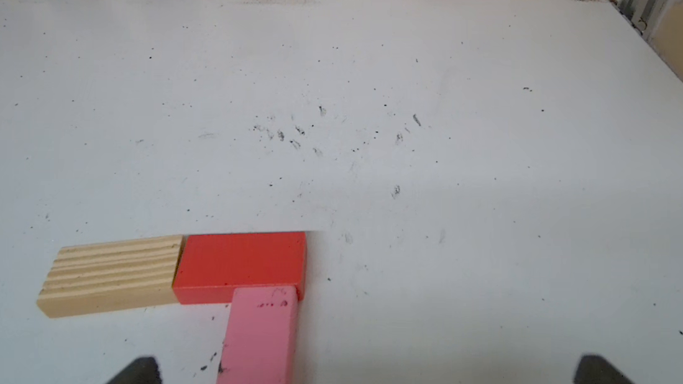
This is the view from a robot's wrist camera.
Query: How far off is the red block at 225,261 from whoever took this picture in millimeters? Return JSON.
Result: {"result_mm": 217}
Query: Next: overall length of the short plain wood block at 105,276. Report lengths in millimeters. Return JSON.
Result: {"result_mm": 63}
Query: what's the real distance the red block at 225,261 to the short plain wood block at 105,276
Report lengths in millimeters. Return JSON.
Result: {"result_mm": 58}
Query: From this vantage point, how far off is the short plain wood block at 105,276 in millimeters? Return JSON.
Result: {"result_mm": 209}
